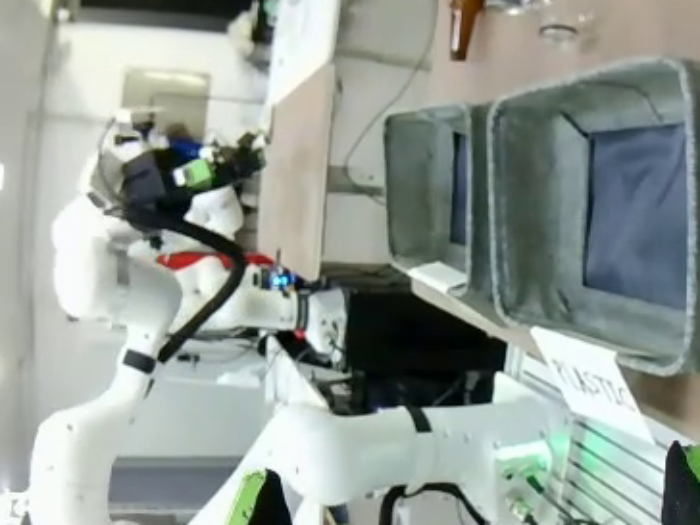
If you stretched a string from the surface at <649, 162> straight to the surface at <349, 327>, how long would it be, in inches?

60.3 in

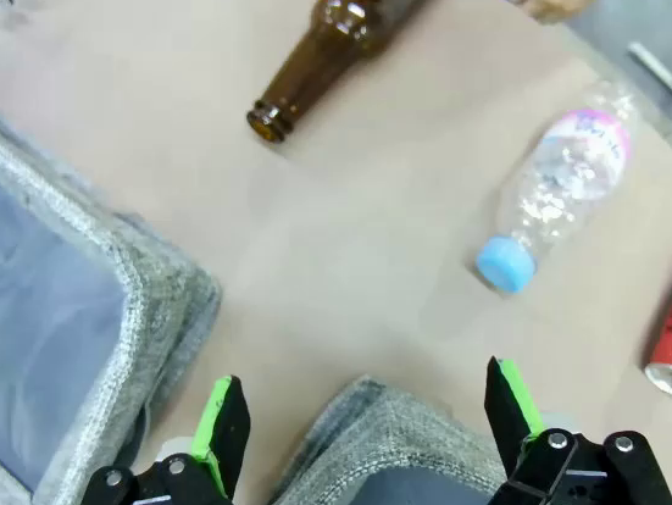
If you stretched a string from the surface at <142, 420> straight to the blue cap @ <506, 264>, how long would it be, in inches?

8.0 in

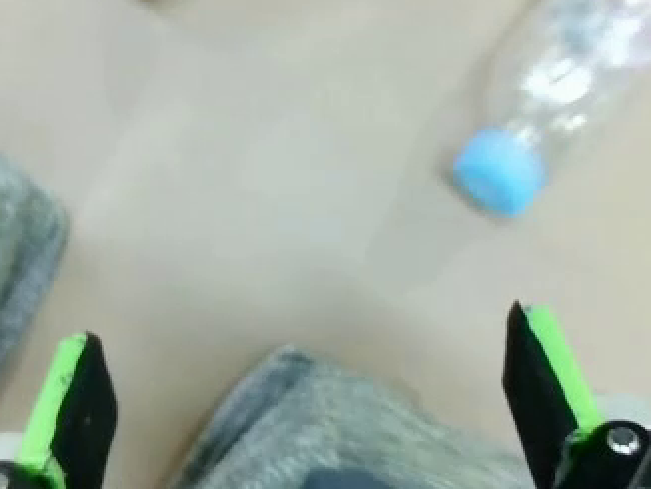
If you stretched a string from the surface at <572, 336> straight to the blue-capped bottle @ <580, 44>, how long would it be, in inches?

4.7 in

